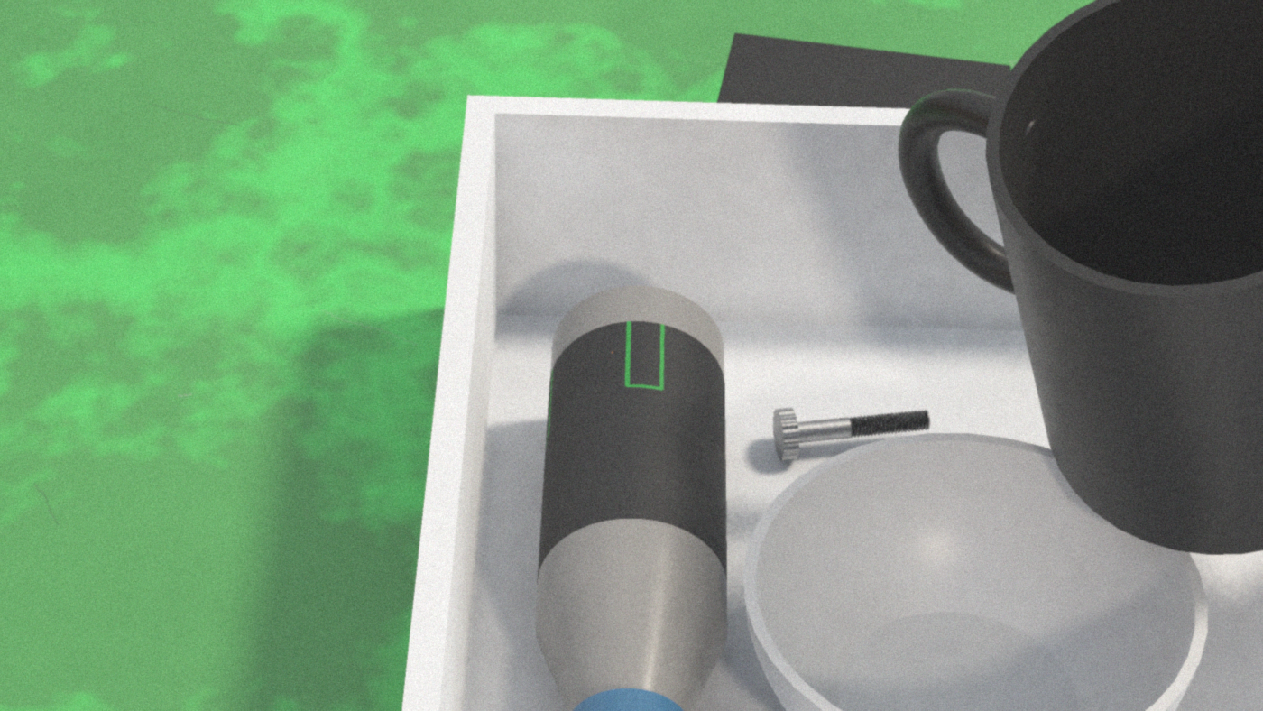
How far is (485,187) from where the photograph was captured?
0.747m

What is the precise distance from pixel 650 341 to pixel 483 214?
0.055 metres

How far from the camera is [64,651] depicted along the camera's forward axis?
28.27 inches

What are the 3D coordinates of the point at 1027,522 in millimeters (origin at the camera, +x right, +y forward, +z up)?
(102, 724, -43)

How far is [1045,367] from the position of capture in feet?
2.177

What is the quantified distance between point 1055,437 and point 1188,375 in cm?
7.5

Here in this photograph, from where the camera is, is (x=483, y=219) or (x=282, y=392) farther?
(x=282, y=392)

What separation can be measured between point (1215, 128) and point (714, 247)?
6.55 inches

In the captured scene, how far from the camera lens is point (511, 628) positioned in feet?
2.375

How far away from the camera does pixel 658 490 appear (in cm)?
69.6

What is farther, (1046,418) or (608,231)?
(608,231)

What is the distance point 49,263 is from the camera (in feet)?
2.745

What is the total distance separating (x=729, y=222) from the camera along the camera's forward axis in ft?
2.611

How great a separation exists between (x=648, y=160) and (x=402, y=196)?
113mm

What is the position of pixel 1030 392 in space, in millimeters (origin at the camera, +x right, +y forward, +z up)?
(113, 799, -10)

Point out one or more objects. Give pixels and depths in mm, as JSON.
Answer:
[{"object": "bolt", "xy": [839, 428], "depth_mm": 772}]

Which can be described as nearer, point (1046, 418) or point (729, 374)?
point (1046, 418)

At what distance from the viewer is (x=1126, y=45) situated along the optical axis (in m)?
0.662
